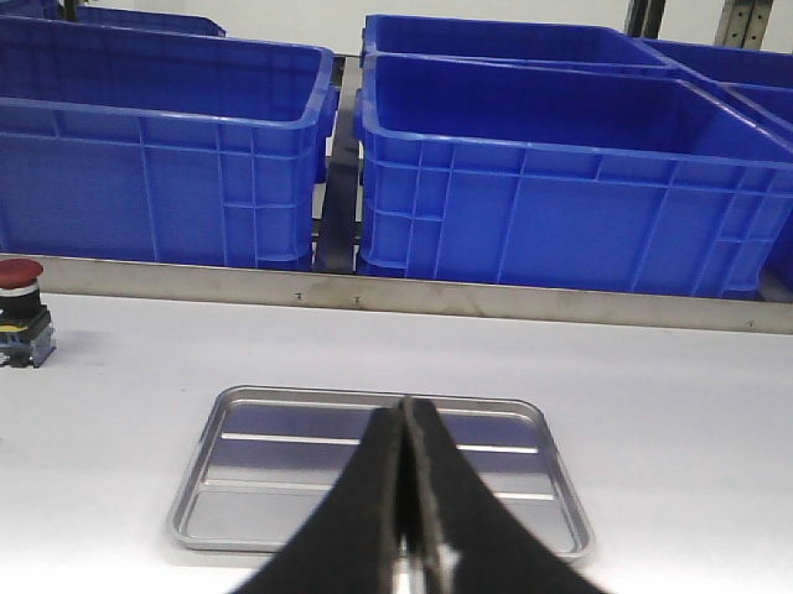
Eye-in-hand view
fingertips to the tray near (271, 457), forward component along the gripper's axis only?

Approx. 23.3 centimetres.

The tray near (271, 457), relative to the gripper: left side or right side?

For the tray near (271, 457), it's left.

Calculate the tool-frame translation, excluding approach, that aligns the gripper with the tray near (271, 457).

You'd move 8.3 centimetres to the left and 17.4 centimetres down.

